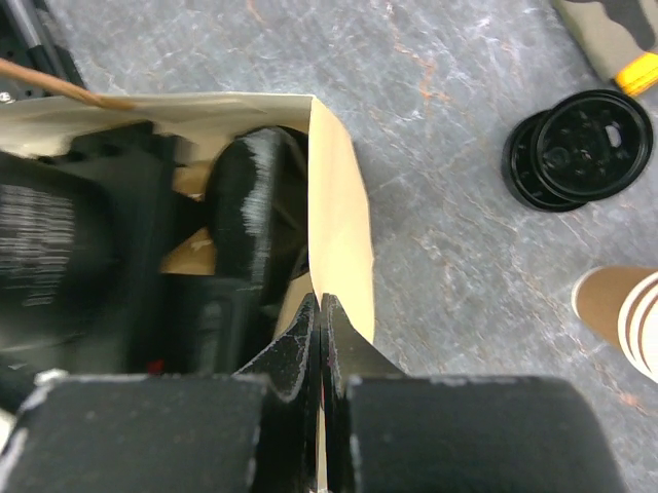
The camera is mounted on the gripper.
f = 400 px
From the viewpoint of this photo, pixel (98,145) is 139 mm away.
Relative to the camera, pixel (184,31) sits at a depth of 381 mm.
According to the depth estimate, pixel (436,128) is 378 mm from the camera.
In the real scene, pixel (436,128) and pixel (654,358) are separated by 248 mm, point to point.
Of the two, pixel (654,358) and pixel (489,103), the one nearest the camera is pixel (654,358).
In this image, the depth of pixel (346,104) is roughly 380 mm.
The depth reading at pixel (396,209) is 388 mm.
